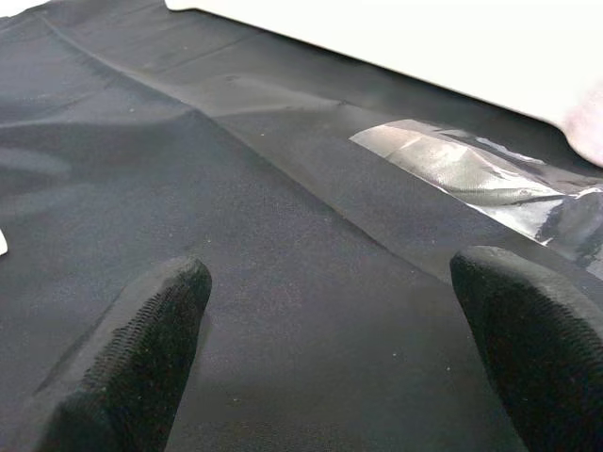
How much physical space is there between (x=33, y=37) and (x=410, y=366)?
482mm

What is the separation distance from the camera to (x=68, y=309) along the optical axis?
14.4 cm

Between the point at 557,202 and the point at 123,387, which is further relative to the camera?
the point at 557,202

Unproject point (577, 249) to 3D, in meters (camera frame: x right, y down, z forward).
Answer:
(0.098, 0.009, 0.136)

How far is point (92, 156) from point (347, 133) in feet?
0.47

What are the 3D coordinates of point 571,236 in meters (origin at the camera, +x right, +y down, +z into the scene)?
(0.099, 0.005, 0.141)

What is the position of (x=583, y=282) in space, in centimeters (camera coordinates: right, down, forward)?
(9.2, 2.0, 12.5)

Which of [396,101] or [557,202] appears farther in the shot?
[396,101]

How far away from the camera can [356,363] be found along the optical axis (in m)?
0.11

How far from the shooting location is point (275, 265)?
14.6 cm

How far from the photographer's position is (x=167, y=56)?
0.33m

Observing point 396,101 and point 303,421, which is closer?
point 303,421

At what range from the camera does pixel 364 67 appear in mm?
271

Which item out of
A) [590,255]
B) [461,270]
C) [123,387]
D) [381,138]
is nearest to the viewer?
[123,387]

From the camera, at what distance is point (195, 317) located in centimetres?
8.9

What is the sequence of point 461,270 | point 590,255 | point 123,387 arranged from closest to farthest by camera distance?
point 123,387 < point 461,270 < point 590,255

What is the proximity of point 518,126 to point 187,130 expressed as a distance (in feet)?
0.60

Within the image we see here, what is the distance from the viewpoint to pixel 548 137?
18.7 centimetres

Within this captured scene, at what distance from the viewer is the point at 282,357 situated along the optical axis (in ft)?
0.39

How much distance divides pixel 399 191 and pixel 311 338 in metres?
0.08

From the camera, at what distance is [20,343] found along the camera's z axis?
13.6 centimetres

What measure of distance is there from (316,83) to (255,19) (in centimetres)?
14.2

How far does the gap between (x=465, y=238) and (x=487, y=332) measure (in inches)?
2.61
